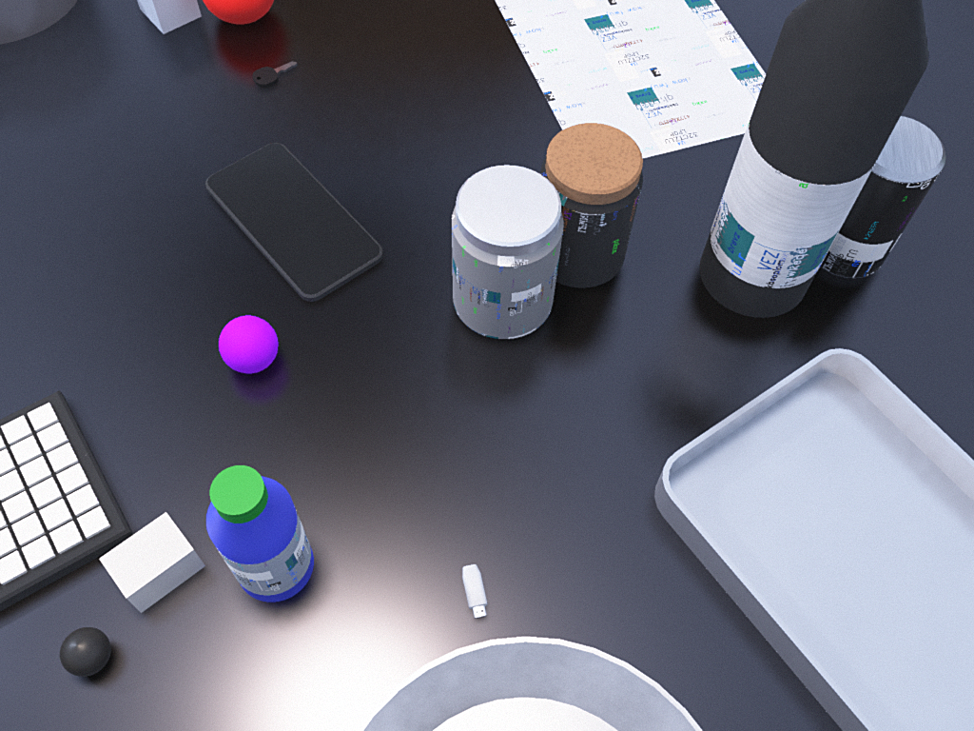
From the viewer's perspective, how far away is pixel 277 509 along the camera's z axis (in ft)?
1.79

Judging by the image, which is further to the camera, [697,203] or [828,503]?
[697,203]

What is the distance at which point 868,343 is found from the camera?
735mm

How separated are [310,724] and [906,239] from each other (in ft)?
1.98

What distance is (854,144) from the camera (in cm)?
58.1

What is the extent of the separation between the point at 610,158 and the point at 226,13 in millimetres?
428

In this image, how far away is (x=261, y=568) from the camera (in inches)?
22.21

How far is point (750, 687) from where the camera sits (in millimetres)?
598

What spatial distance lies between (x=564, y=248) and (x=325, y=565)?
291 millimetres

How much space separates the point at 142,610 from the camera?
61.3 cm

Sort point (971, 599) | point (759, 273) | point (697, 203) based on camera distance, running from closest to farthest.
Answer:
point (971, 599) → point (759, 273) → point (697, 203)

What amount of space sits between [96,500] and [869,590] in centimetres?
52.5

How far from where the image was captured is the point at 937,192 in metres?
0.82

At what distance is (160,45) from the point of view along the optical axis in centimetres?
89.2

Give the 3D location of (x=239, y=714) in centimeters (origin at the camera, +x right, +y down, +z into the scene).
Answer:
(-15.4, 21.7, 58.3)

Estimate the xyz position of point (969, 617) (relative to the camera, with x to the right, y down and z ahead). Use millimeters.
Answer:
(320, 167, 622)

